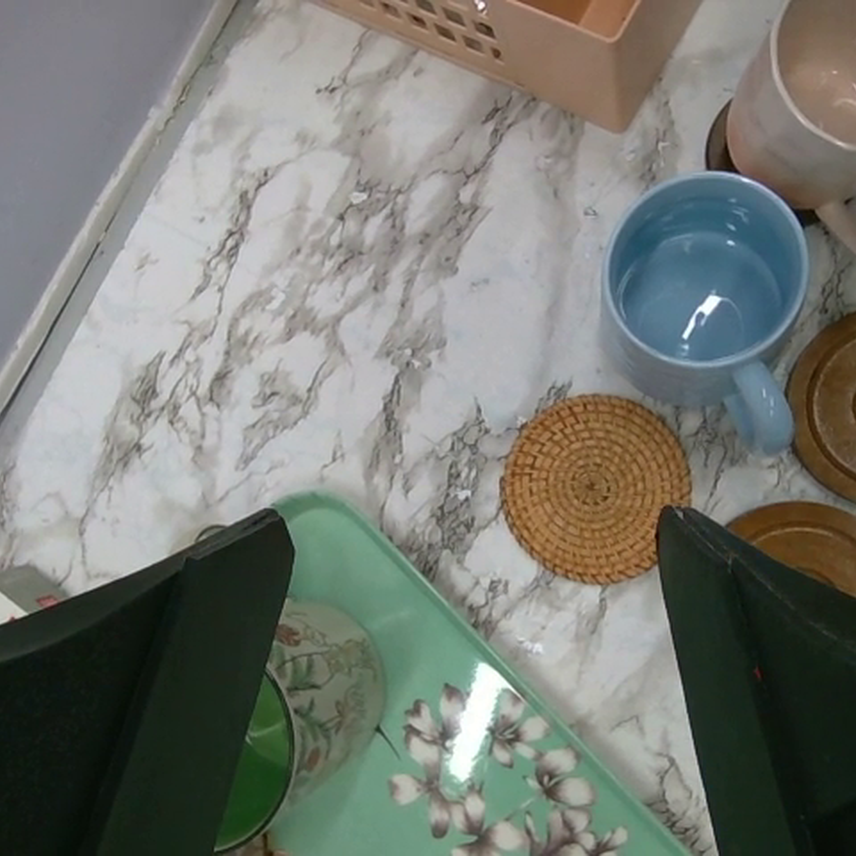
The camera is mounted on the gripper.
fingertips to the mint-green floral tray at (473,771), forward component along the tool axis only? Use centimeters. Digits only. 2.7
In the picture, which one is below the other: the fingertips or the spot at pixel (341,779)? the spot at pixel (341,779)
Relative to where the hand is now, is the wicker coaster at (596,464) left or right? right
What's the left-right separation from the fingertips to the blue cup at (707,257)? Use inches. 4.6 right
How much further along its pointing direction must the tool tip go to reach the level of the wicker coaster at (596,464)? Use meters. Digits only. 0.162
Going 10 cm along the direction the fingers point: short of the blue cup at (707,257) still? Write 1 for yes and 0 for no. 1
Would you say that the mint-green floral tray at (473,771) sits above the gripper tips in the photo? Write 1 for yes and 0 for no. 0
